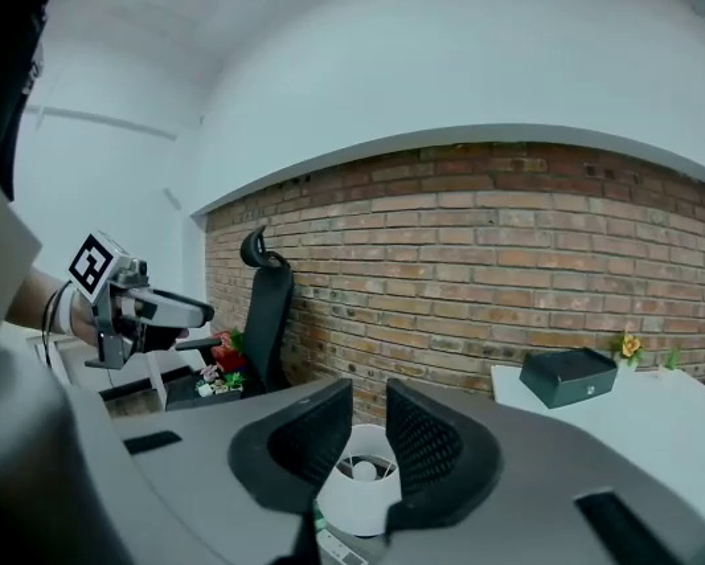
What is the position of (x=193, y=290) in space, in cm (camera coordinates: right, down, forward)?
(-141.0, 7.1, 155.5)

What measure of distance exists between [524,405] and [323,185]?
1009mm

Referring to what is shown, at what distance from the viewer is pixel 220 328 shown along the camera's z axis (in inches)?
58.43

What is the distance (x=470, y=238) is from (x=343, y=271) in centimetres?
48.0

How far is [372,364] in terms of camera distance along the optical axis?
756 millimetres

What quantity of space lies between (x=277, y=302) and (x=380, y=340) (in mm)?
416

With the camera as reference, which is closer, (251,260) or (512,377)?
(512,377)

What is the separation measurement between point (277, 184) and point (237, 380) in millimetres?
1001

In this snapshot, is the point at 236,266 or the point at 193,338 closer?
the point at 236,266

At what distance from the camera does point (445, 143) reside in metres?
0.51

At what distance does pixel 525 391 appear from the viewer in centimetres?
36.1

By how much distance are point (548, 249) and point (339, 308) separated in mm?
761

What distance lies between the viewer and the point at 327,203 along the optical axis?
2.702 feet

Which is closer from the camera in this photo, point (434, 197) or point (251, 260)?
point (434, 197)

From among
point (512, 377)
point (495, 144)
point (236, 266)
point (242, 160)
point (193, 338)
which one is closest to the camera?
point (512, 377)

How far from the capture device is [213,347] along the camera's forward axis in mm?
1052

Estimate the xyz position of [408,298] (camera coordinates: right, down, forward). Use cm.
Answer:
(18.9, 5.5, 66.6)

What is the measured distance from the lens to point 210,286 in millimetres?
1531

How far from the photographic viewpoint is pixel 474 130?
0.41 m

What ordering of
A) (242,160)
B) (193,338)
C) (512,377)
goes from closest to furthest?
(512,377) → (242,160) → (193,338)

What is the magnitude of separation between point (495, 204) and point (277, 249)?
38.22 inches

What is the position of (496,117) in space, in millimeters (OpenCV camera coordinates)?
(362, -431, 352)

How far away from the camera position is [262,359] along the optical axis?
75.0 centimetres
